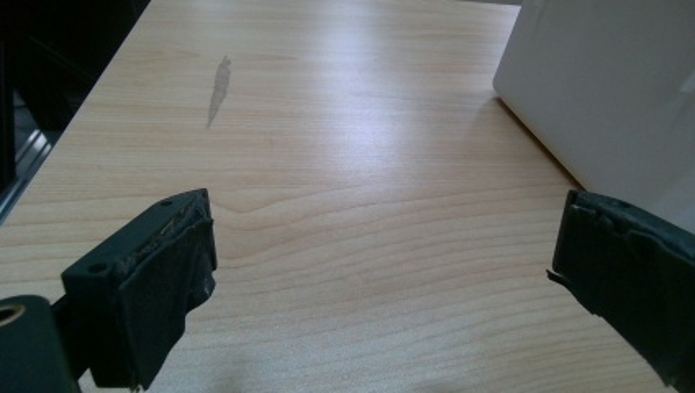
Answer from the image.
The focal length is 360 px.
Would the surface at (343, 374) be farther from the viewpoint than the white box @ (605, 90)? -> nope
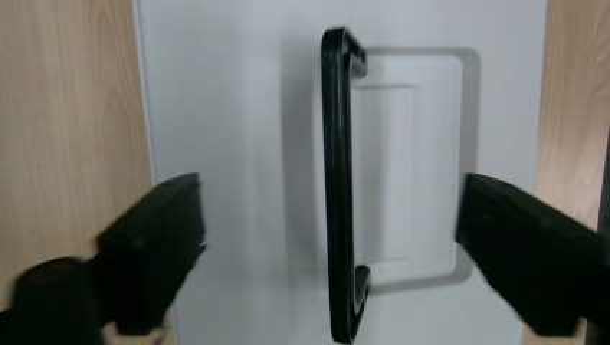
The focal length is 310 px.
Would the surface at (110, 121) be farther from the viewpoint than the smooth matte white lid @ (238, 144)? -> yep
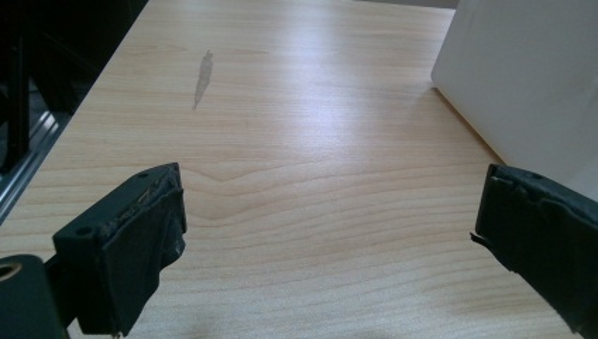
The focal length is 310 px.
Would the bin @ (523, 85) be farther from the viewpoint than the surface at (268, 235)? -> yep
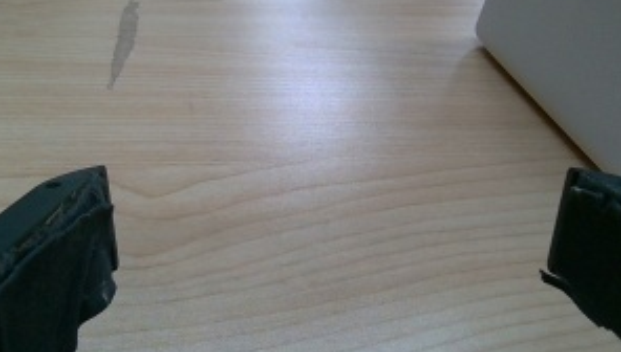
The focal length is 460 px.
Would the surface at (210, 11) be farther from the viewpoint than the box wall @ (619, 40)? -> yep
